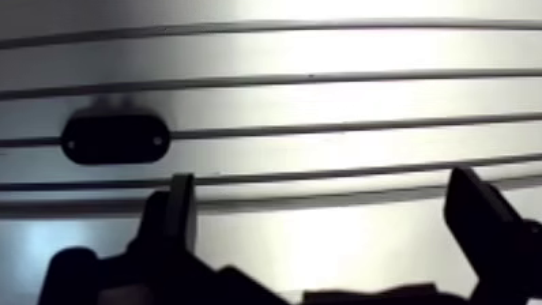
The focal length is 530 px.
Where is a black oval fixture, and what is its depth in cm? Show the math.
Location: (105, 139)
Endpoints: (61, 139), (169, 139)
Span in pixels = 169 - 61 = 108 px
Actual span ≈ 10.3 cm
Depth = focal length · actual span / span in pixels = 530 · 10.3 / 108 = 50.5 cm
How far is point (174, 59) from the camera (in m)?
0.46
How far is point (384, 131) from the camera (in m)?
0.49
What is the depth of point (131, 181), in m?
0.51
